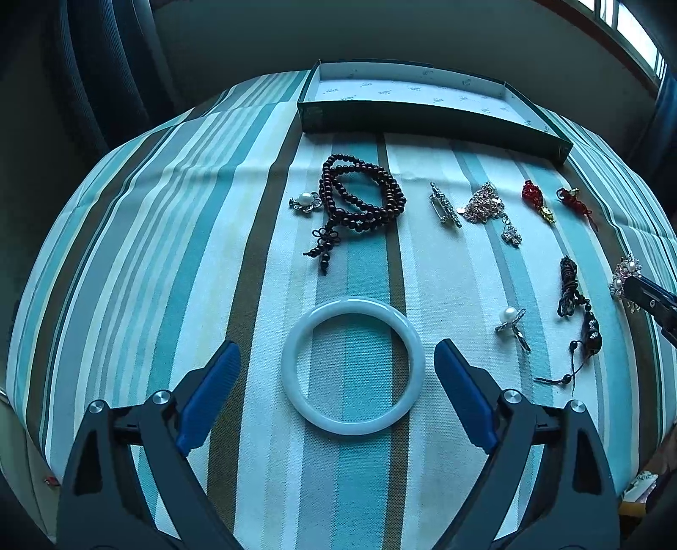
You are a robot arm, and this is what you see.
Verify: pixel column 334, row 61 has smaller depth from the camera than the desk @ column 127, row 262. no
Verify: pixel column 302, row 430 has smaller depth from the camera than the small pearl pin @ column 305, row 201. yes
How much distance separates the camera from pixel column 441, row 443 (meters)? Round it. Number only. 0.10
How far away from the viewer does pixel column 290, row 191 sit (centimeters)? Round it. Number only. 18
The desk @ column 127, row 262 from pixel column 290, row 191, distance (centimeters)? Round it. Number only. 15
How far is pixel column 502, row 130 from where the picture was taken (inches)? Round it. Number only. 8
